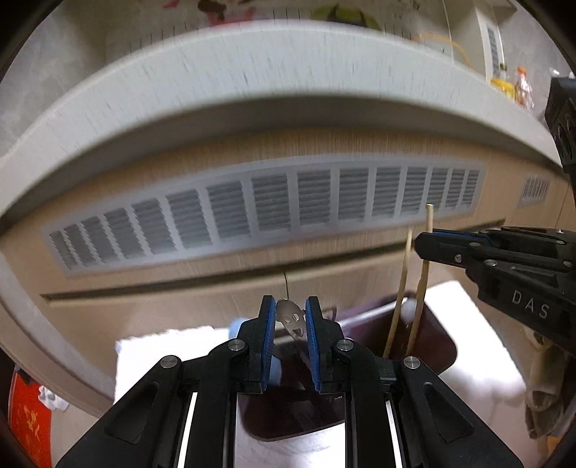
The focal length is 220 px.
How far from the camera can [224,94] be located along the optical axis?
111 millimetres

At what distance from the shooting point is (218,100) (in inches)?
4.51

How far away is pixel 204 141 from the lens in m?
0.147

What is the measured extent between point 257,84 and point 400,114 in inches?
5.09

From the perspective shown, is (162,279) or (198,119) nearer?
(198,119)

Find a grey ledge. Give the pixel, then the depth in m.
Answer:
(252, 72), 0.106 m

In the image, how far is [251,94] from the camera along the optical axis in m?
0.116

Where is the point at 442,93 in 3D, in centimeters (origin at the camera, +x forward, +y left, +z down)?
(12.4, -13.2, -12.9)

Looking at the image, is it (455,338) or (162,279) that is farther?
(455,338)

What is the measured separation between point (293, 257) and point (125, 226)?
0.565ft

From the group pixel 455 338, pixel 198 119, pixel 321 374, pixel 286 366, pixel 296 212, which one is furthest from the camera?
pixel 455 338

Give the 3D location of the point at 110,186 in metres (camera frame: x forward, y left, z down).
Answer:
(0.145, 0.159, -0.050)

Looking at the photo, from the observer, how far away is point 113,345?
275mm

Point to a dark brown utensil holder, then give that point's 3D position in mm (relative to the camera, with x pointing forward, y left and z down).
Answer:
(428, 338), at (168, -134, 92)

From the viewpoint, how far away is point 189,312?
0.838 feet

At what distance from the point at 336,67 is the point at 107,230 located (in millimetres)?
244

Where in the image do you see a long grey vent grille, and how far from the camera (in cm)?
[274, 209], 19.1 cm

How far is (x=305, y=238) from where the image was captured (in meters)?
0.214

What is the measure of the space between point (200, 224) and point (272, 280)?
10.6 centimetres

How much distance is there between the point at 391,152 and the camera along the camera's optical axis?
0.177 meters

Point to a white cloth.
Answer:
(479, 360)
